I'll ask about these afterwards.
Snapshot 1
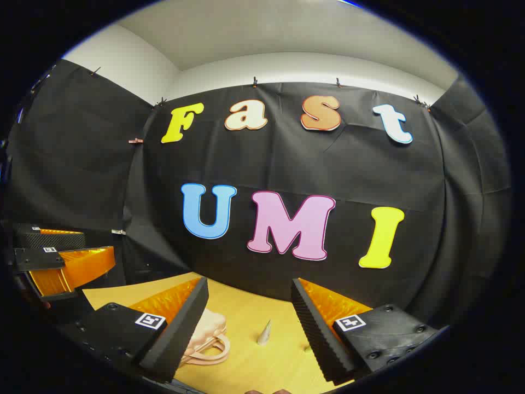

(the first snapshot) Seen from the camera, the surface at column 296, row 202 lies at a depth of 71.8 cm.
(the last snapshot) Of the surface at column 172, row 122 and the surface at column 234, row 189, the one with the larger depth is the surface at column 172, row 122.
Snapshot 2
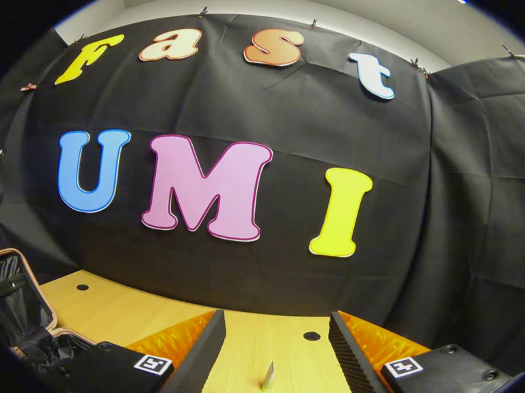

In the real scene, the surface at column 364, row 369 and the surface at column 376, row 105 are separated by 85.7 cm, point to point.
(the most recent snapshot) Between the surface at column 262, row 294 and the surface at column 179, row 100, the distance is 73.7 cm.
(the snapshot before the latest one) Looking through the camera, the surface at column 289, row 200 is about 72.6 cm away.
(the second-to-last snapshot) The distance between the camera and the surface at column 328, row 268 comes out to 64.3 cm.
